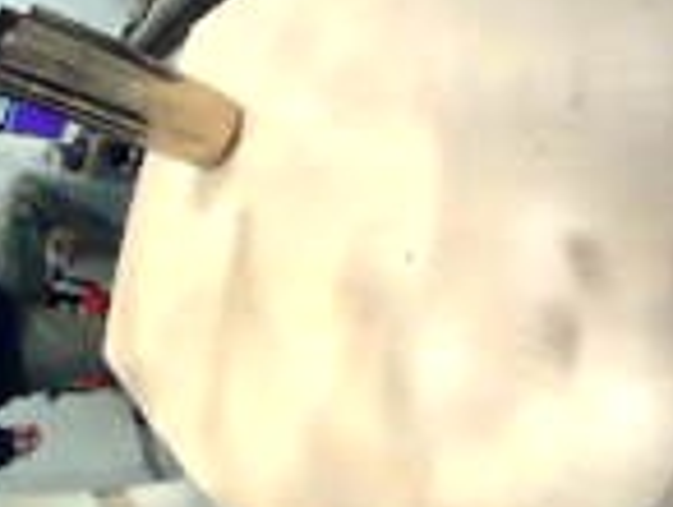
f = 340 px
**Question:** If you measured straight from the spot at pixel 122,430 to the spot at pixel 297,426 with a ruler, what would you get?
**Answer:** 215.7 cm

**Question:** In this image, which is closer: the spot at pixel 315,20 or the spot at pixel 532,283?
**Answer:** the spot at pixel 532,283

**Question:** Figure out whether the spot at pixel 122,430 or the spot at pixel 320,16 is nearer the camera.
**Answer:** the spot at pixel 320,16

